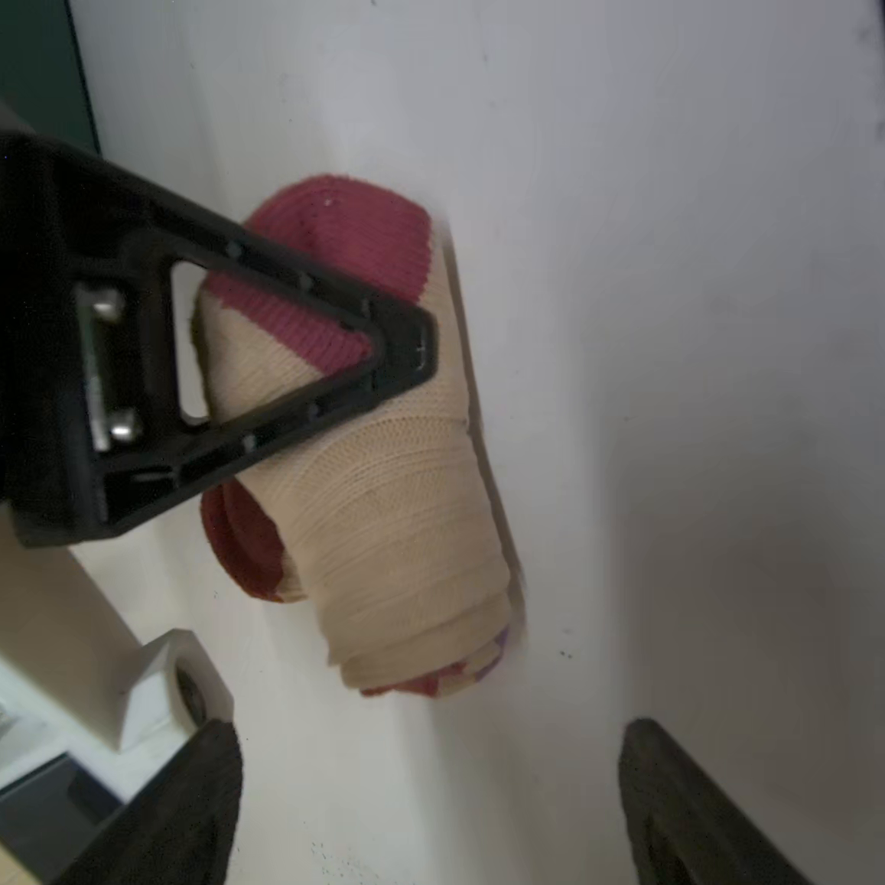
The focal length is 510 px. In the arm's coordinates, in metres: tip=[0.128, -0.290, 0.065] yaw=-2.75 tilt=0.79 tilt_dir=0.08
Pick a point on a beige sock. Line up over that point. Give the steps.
Beige sock: at (390, 509)
Where the gripper would land: (576, 626)
Gap right in the image ≈ -0.031 m
Gap up in the image ≈ 0.031 m
Image right, in the arm's axes = (cos(yaw), sin(yaw)) = (cos(-2.75), sin(-2.75)) = (-0.924, -0.382)
Image up, in the arm's axes = (-sin(yaw), cos(yaw)) = (0.382, -0.924)
Move = gap right * image right + gap up * image up = -0.031 * (-0.924, -0.382) + 0.031 * (0.382, -0.924) = (0.040, -0.017) m
New position = tip + move = (0.128, -0.290) + (0.040, -0.017) = (0.168, -0.307) m
Length of the move = sqrt(0.040^2 + (-0.017)^2) = 0.043 m
Already lined up (within 0.02 m)? 0.043 >= 0.02, so no
